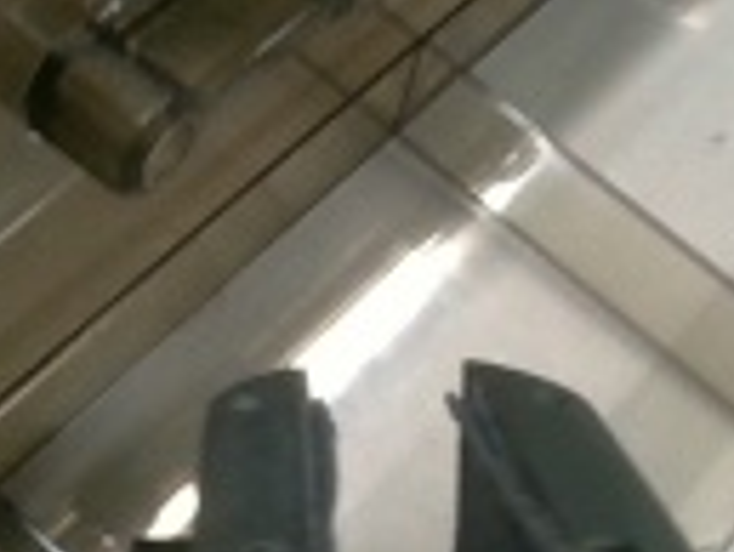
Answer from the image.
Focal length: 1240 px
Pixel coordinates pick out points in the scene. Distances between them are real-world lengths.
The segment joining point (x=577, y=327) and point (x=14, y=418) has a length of 6.9 cm.
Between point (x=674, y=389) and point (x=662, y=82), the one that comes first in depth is point (x=674, y=389).
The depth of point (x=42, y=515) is 13.2 cm.
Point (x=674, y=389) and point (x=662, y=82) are 4.7 cm apart.
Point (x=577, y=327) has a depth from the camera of 15.6 cm.
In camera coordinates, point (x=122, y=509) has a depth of 13.4 cm.
